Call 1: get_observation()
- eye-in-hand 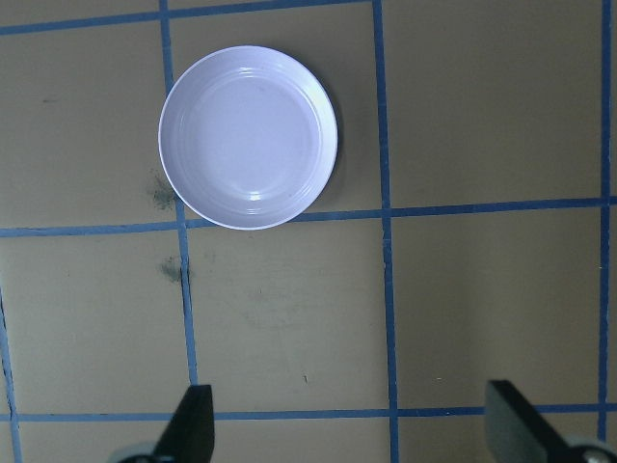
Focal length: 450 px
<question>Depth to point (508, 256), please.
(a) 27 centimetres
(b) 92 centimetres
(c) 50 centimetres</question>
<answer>c</answer>
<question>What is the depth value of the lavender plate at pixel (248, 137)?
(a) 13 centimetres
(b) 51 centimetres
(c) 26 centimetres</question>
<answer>b</answer>
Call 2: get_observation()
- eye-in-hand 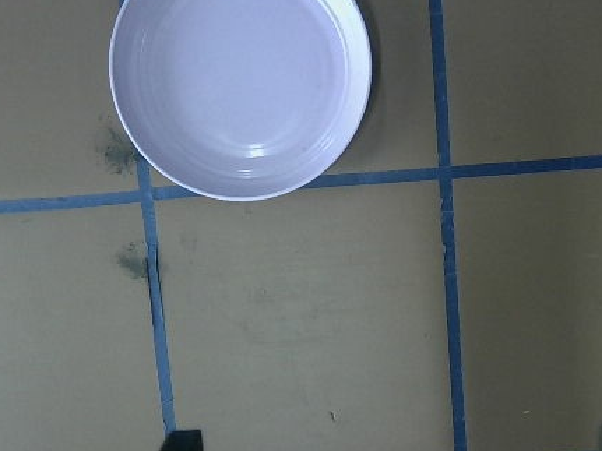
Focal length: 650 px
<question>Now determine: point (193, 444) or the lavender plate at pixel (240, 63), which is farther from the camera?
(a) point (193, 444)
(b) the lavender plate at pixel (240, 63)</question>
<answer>b</answer>
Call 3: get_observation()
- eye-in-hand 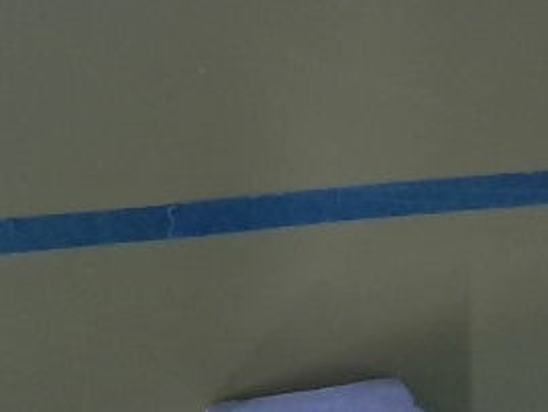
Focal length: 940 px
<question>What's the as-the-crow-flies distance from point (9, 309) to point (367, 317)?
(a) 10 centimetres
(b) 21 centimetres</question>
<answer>a</answer>
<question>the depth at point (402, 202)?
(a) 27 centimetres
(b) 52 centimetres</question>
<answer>a</answer>
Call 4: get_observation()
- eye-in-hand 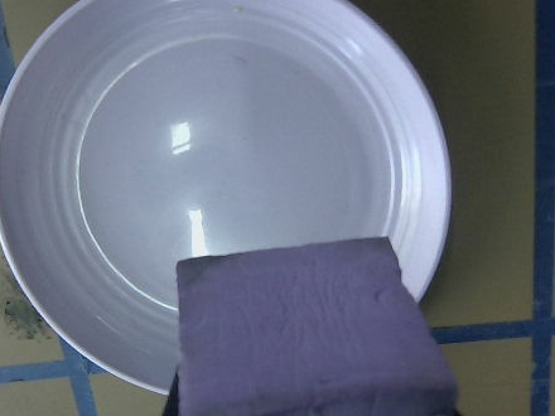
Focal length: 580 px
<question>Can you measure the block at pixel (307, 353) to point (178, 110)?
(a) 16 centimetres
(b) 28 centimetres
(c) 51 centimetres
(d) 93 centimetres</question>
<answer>a</answer>
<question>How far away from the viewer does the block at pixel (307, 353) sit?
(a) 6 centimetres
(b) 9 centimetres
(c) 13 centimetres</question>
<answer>c</answer>
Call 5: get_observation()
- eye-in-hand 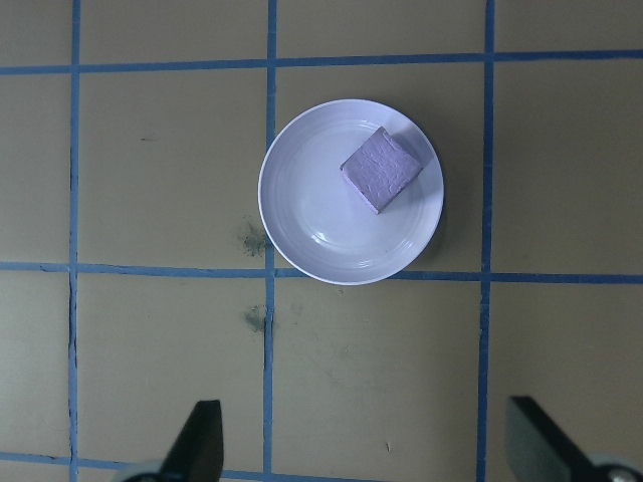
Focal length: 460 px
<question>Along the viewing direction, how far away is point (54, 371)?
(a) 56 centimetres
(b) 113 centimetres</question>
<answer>a</answer>
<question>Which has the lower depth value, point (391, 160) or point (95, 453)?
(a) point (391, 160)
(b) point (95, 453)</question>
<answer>a</answer>
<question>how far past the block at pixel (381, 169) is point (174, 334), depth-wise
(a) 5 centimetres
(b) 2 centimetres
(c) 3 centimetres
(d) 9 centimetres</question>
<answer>d</answer>
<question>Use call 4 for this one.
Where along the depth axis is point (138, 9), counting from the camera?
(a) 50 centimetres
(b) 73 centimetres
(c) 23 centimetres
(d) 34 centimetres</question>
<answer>c</answer>
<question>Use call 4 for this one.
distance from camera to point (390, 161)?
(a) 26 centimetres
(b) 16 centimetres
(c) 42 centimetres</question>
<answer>a</answer>
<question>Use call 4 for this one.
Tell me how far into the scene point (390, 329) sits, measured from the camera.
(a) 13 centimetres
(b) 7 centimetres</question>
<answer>a</answer>
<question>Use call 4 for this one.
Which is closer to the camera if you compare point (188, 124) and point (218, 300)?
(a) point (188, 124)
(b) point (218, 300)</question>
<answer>b</answer>
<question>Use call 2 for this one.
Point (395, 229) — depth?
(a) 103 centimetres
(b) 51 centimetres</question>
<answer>b</answer>
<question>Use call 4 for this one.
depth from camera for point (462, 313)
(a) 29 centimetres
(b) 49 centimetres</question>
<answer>a</answer>
